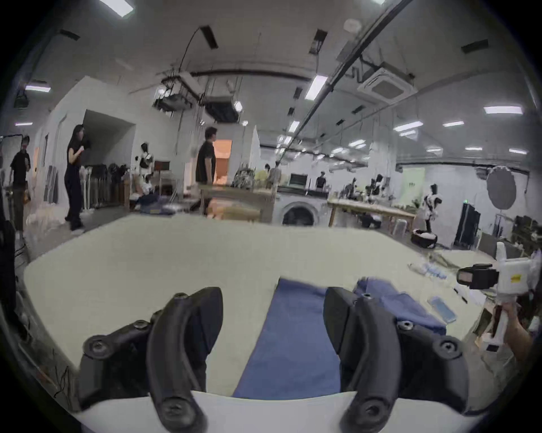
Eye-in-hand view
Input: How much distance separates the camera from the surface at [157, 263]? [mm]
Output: 459 millimeters
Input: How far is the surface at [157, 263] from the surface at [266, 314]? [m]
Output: 0.411 meters
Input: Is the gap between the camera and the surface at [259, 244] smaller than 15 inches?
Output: no
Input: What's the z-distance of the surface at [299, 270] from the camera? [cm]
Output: 59.3 centimeters
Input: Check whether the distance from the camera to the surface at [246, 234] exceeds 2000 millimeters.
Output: no
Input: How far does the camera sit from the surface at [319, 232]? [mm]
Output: 1121 millimeters
